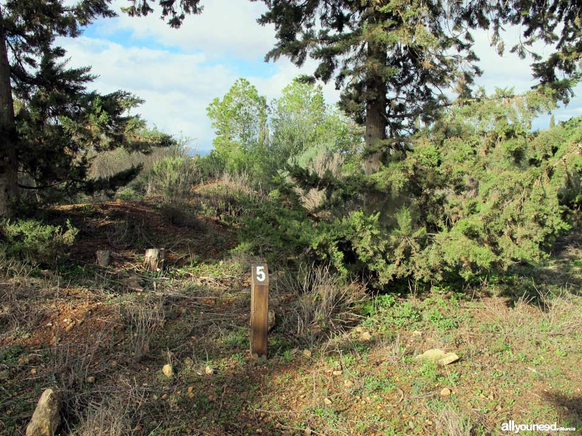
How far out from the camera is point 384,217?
18.4 ft

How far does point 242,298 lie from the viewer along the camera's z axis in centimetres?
525

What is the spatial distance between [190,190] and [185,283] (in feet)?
13.0

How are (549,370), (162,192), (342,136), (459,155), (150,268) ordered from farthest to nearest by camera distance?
(342,136), (162,192), (150,268), (459,155), (549,370)

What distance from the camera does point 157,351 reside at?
4.20 meters

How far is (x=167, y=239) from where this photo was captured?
22.6 ft

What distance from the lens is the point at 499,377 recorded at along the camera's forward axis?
3.99 metres

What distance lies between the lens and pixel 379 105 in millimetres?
5918

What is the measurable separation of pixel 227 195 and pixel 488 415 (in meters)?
6.65

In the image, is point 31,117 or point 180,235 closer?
point 31,117

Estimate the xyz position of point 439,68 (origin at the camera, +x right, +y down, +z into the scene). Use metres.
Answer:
(1.94, -1.95, 5.67)

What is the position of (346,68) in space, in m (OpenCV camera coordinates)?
(0.72, -1.94, 5.64)

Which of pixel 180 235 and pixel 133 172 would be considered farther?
pixel 180 235

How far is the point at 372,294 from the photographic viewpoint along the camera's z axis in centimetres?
542

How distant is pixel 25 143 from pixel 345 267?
3.96 metres

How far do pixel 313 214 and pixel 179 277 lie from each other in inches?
76.6

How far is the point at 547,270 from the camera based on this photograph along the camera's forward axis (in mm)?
7168

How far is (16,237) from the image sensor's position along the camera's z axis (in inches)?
206

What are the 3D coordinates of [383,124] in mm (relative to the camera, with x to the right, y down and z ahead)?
(1289, -1306, 6051)

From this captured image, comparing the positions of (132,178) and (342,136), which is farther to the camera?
(342,136)

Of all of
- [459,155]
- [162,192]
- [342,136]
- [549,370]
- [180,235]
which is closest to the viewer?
[549,370]

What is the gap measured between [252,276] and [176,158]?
659 cm

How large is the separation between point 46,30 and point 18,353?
426 centimetres
